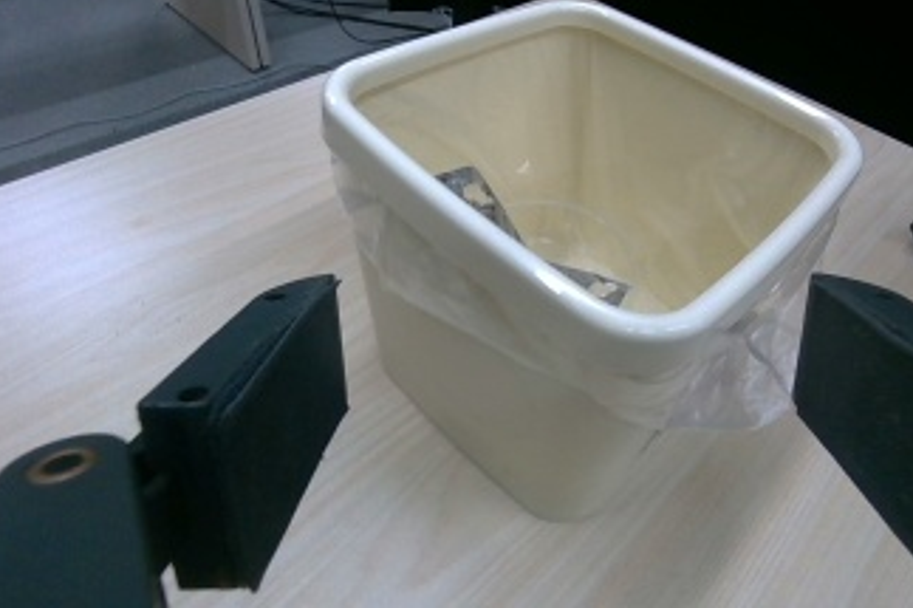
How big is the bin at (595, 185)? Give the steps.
Real size: about 20.4 cm
Edge pixels: (373, 318), (860, 162)
Apparent size = sqrt((860 - 373)^2 + (318 - 162)^2) = 511 px
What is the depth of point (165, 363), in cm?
30.3
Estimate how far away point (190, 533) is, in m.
0.066
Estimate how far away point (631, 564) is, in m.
0.260
